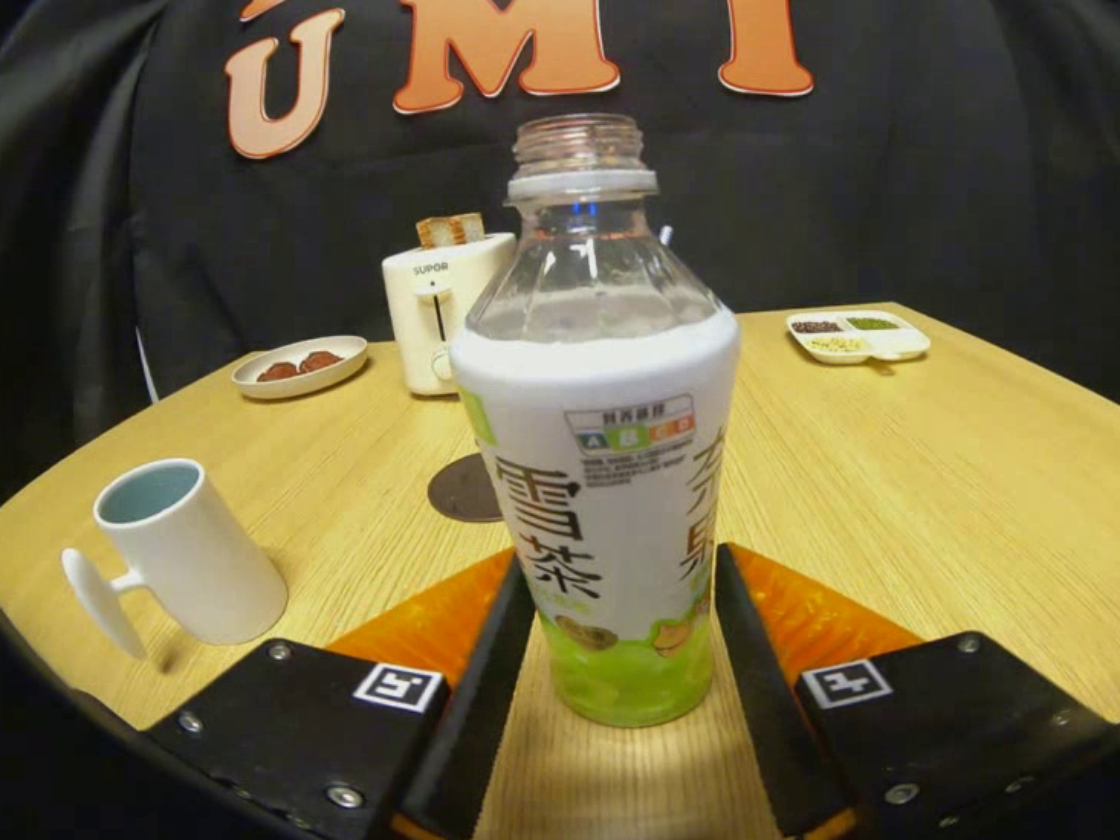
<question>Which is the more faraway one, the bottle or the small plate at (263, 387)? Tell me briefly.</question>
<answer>The small plate, by depth.</answer>
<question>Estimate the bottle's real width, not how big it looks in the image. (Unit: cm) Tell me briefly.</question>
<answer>5.3 centimeters or so.</answer>
